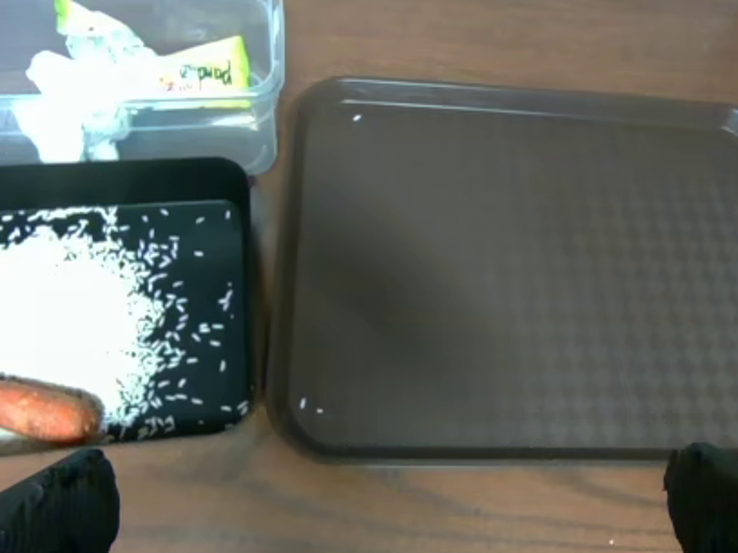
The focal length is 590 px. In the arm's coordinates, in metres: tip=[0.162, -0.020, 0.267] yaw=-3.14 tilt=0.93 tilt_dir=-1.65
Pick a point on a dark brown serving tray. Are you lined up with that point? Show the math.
Dark brown serving tray: at (559, 296)
Going straight down, the gripper lands at: (333, 538)
Offset right in the picture ≈ 0.153 m
Offset up in the picture ≈ 0.159 m
Picture right, in the arm's axes = (cos(yaw), sin(yaw)) = (cos(-3.14), sin(-3.14)) = (-1.000, -0.002)
Picture up, in the arm's axes = (-sin(yaw), cos(yaw)) = (0.002, -1.000)
Move = offset right * picture right + offset up * picture up = 0.153 * (-1.000, -0.002) + 0.159 * (0.002, -1.000) = (-0.153, -0.159) m
New position = tip + move = (0.162, -0.020) + (-0.153, -0.159) = (0.009, -0.179) m
Distance to move = sqrt((-0.153)^2 + (-0.159)^2) = 0.221 m
Lined up (within 0.02 m)? 0.221 >= 0.02, so no
